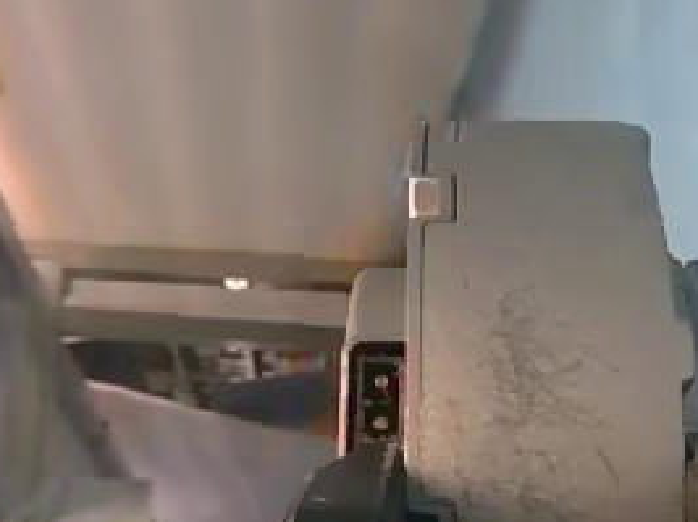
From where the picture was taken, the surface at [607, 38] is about 42.3 cm away.
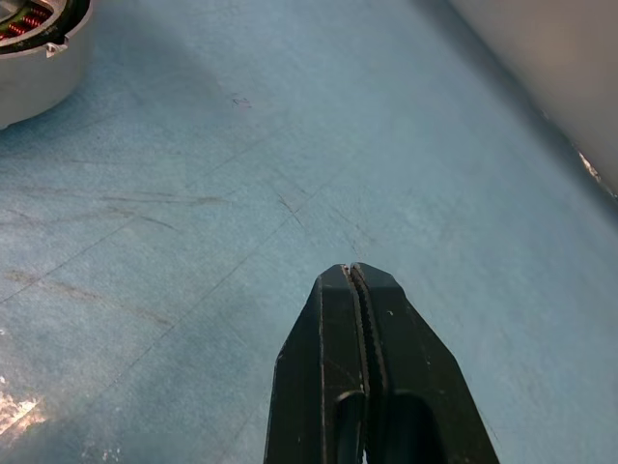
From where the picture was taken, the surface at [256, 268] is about 14.7 cm away.
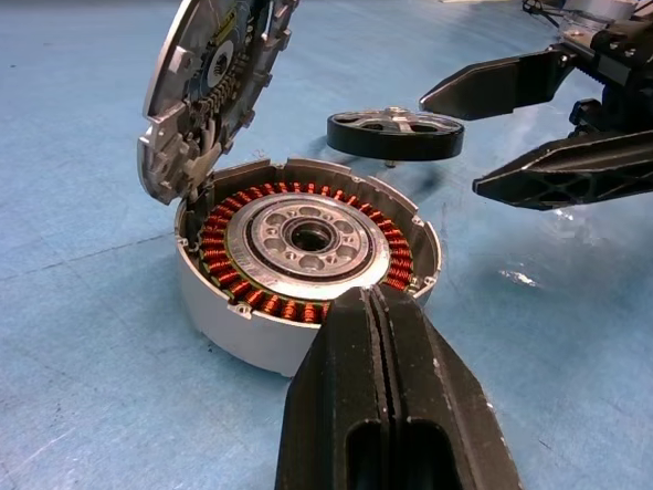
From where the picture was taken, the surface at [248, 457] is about 12.5 cm away.
